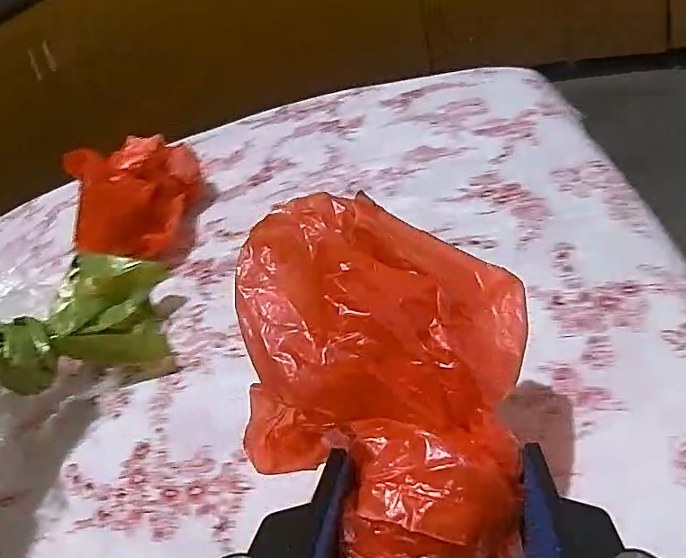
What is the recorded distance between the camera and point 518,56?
61.32 inches

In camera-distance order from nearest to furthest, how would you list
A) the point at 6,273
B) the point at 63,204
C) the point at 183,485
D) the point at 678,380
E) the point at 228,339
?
the point at 678,380
the point at 183,485
the point at 228,339
the point at 6,273
the point at 63,204

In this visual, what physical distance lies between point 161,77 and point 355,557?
1.697 m

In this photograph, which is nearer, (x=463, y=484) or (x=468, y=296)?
(x=463, y=484)

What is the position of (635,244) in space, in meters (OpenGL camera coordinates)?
(0.128, 0.017, -0.221)

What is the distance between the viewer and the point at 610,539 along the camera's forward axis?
2.99 inches

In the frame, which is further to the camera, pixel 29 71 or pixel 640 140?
pixel 29 71

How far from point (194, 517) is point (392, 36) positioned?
1568mm

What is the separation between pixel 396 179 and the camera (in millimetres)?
316

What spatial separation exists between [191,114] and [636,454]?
168.7 centimetres

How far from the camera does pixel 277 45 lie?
1.522 metres

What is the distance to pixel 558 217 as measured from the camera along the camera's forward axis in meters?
0.250

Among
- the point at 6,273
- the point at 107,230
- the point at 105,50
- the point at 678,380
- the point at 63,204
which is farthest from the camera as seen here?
the point at 105,50

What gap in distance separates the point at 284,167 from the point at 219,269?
0.105 metres

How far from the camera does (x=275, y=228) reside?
131 mm

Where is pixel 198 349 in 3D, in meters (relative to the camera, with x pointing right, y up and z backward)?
(-0.067, -0.031, -0.247)

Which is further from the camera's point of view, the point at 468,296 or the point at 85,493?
the point at 85,493

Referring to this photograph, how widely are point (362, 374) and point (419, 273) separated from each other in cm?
2.9

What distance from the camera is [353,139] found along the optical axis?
1.224 ft

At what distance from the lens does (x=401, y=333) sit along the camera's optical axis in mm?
118

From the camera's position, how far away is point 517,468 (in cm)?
10.2

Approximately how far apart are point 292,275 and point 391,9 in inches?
61.23

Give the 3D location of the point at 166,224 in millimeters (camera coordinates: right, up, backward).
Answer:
(-105, 33, -318)
